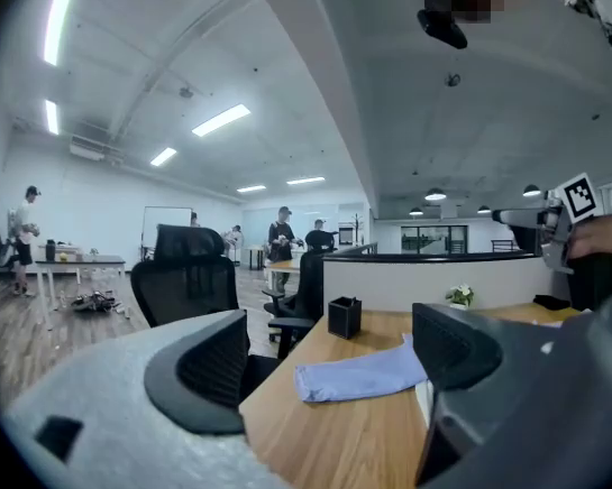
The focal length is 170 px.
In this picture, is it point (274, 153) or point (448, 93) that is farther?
point (274, 153)

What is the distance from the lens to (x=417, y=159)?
12.451ft

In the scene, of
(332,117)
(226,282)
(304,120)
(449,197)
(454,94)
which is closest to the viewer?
(226,282)

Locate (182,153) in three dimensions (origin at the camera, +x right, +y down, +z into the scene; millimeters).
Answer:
(-3670, -2522, 4043)

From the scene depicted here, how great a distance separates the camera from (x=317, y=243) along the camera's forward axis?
1363mm

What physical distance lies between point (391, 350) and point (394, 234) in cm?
675.8

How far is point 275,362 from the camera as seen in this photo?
80.7 centimetres

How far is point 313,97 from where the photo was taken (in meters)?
2.402

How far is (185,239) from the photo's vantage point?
70.9 centimetres

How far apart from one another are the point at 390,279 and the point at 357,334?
0.308 meters

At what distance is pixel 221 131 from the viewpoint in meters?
3.394

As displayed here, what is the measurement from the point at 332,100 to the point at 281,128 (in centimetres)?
290.8

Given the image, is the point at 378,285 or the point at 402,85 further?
the point at 402,85

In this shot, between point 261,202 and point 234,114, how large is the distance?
14.026 feet

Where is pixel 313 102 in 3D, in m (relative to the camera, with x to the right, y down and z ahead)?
(0.066, -2.635, 2.540)

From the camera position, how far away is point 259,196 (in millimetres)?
6217

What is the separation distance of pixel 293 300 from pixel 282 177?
5.185 metres

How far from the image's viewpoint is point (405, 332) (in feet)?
1.703

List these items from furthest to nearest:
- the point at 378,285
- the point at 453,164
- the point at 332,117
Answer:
the point at 453,164, the point at 332,117, the point at 378,285

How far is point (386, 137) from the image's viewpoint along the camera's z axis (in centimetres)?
315.0

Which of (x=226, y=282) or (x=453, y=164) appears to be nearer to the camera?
(x=226, y=282)

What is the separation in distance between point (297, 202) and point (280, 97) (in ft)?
11.945

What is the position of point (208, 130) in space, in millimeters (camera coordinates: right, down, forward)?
(-1668, -1807, 2283)
